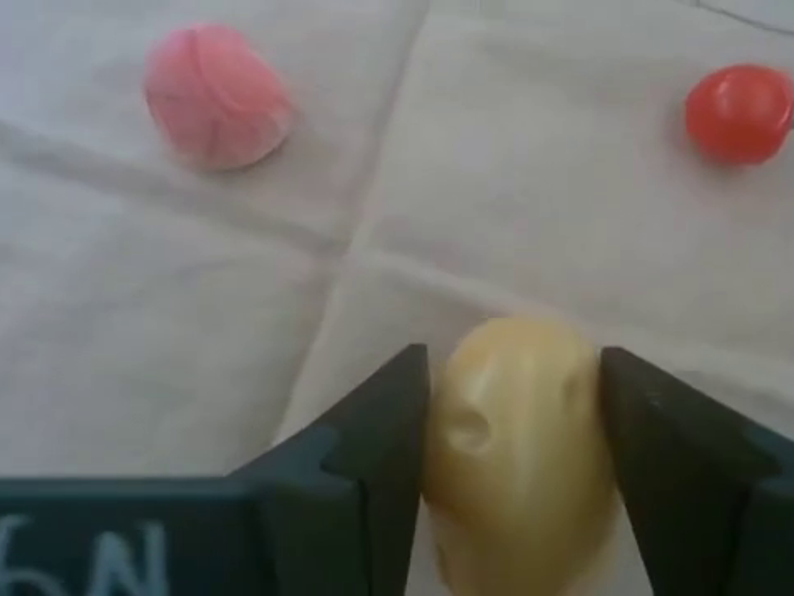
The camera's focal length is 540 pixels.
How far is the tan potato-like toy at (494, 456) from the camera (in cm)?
9.4
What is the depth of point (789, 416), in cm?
13.0
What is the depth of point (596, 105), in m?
0.15
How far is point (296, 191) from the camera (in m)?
0.14
